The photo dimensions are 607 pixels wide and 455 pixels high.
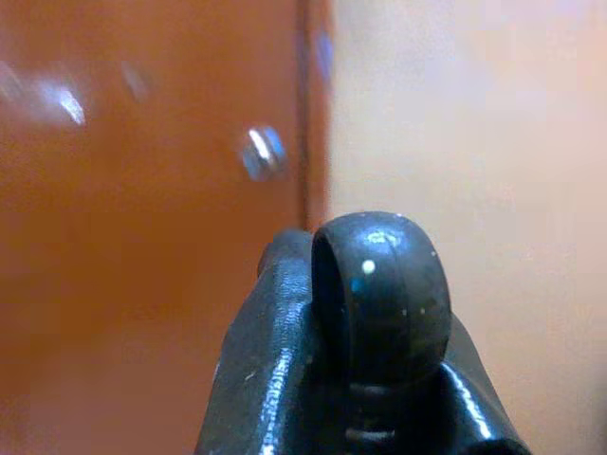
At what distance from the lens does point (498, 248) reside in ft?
1.676

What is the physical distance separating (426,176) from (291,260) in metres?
0.464

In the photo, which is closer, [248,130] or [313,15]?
[313,15]

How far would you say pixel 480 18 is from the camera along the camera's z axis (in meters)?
0.430

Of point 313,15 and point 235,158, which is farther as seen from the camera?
point 235,158

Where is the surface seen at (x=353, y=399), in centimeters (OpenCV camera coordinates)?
(0.7, 2.7, 5.8)

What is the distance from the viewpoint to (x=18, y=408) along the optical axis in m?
0.877

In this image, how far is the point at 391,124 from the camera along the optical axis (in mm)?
492

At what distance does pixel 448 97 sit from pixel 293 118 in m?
0.196

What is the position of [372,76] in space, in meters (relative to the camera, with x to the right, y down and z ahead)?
(0.082, -0.181, 0.477)

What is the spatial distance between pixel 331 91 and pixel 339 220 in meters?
0.463

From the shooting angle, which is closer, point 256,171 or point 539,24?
point 539,24

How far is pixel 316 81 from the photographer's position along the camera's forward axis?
49.5 cm

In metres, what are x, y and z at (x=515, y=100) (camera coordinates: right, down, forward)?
(0.244, -0.142, 0.448)

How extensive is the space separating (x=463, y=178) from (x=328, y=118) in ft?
0.625

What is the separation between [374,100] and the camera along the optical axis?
0.487 metres

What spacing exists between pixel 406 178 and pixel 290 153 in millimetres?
161

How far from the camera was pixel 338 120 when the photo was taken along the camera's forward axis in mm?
506

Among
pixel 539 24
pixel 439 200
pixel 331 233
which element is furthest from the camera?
pixel 439 200

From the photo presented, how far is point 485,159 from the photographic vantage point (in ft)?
1.573

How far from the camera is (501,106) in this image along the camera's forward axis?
0.454 metres

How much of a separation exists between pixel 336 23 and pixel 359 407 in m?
0.492

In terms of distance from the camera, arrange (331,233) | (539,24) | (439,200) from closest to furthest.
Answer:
1. (331,233)
2. (539,24)
3. (439,200)
